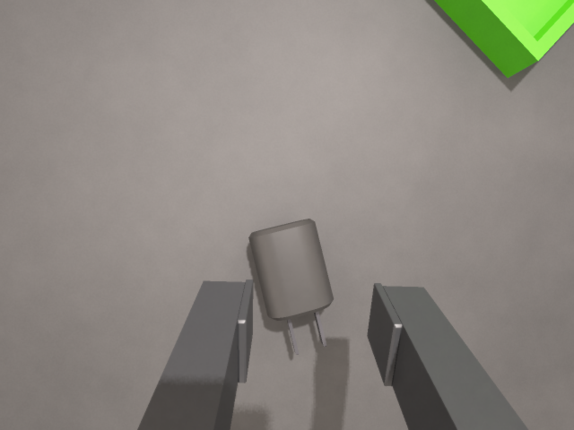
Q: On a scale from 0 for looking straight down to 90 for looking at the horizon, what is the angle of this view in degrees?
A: 6
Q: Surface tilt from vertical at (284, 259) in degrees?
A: 90
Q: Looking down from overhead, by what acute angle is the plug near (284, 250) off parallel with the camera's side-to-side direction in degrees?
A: 76
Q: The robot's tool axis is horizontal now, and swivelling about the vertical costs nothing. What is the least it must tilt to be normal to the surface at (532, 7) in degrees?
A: 90
